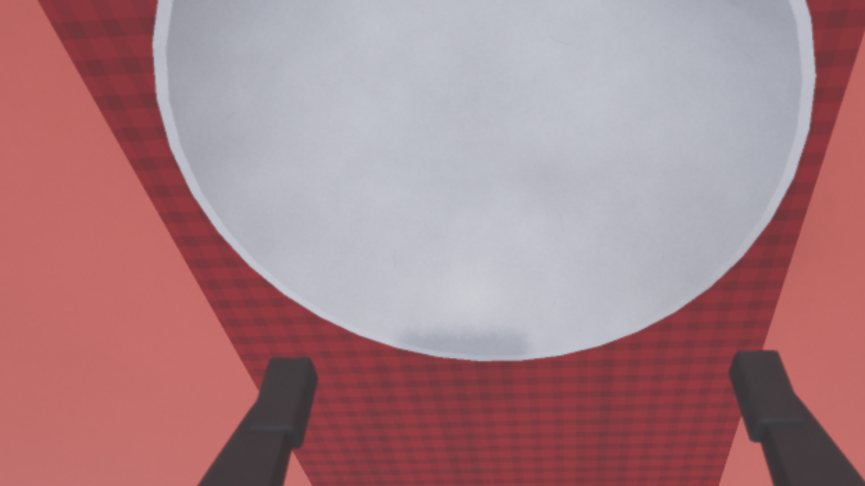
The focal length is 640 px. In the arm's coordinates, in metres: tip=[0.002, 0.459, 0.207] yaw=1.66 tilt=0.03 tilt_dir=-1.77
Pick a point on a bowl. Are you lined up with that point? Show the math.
Bowl: pixel (486, 117)
Spot straight below the gripper: (523, 91)
Error right in the picture ≈ -0.012 m
Error up in the picture ≈ -0.009 m
Picture right, in the arm's axes = (cos(yaw), sin(yaw)) = (cos(1.66), sin(1.66)) = (-0.089, 0.996)
Picture up, in the arm's axes = (-sin(yaw), cos(yaw)) = (-0.996, -0.089)
Move = error right × picture right + error up × picture up = -0.012 × (-0.089, 0.996) + (-0.009) × (-0.996, -0.089) = (0.010, -0.011) m
New position = tip + move = (0.002, 0.459) + (0.010, -0.011) = (0.012, 0.448) m
Length of the move = √(0.010² + (-0.011)²) = 0.015 m
Lined up (within 0.02 m)? 0.015 < 0.02, so yes
